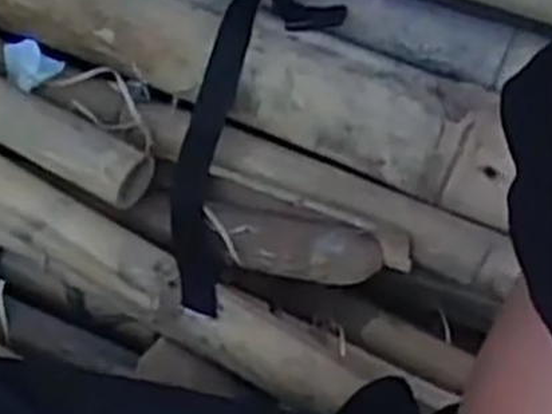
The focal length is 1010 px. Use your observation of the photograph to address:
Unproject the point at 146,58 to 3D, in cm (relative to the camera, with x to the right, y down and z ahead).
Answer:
(-9.3, -10.7, 72.2)

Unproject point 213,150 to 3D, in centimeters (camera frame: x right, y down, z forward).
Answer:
(-4.3, -3.9, 70.3)

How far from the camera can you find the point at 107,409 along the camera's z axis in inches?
18.44

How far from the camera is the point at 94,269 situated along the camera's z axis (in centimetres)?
64.3

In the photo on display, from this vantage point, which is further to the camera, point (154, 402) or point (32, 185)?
point (32, 185)

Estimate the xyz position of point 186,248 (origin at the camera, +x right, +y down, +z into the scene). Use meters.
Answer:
(-0.062, 0.029, 0.704)

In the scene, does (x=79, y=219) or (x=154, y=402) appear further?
(x=79, y=219)

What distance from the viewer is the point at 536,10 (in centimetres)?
68.6

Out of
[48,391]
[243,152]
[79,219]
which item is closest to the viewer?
[48,391]

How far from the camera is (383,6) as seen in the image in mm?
703

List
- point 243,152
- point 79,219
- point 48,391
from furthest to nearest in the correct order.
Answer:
1. point 243,152
2. point 79,219
3. point 48,391

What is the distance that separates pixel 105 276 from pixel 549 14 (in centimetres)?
34.4

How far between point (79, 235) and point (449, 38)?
0.288 meters

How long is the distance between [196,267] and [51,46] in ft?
0.675

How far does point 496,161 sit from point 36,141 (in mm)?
306

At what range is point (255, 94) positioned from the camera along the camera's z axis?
2.313 ft

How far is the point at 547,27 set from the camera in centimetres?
69.1

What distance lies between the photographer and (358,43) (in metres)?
0.713

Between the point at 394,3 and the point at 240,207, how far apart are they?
177 mm

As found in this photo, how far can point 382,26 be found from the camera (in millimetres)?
711

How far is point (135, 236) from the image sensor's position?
650 mm
